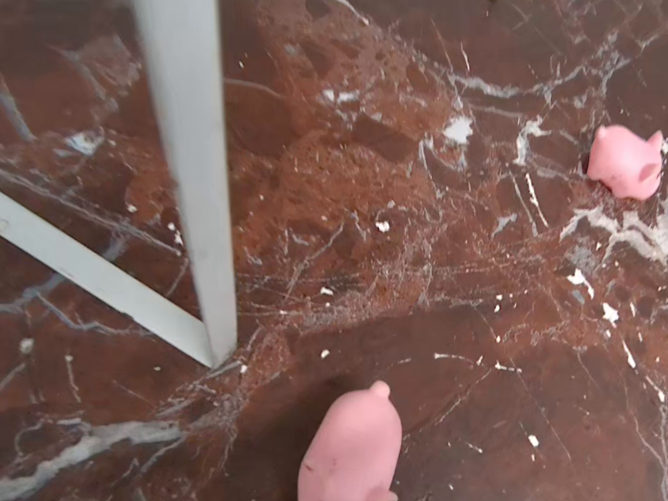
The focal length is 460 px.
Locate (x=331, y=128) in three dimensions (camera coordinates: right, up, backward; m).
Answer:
(0.002, 0.055, -0.242)

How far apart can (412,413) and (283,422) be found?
0.168ft

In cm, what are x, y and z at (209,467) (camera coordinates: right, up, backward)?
(-4.2, -7.2, -16.6)

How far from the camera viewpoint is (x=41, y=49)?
9.17 inches

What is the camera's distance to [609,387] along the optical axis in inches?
7.90

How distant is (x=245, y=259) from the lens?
20.4 cm

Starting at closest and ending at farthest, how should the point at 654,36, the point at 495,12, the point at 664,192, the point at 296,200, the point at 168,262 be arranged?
the point at 168,262 → the point at 296,200 → the point at 664,192 → the point at 495,12 → the point at 654,36

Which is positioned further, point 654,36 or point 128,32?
point 654,36

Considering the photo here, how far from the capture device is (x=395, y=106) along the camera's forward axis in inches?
10.09

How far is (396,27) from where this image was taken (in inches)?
11.17

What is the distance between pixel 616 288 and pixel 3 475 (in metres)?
0.267

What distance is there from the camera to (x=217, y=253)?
11.2cm

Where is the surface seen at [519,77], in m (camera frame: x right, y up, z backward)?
(0.118, 0.101, -0.287)

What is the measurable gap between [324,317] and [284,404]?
0.122 feet

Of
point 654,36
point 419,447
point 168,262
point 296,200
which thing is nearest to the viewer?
point 419,447

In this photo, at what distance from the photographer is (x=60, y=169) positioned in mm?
209

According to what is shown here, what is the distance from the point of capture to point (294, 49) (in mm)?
260

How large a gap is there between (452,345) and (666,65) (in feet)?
0.970

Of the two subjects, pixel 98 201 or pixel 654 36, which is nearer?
pixel 98 201

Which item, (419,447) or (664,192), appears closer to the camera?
(419,447)

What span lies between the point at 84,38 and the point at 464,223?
185 mm

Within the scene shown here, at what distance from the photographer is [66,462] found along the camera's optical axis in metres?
0.162

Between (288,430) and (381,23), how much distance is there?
21.9cm
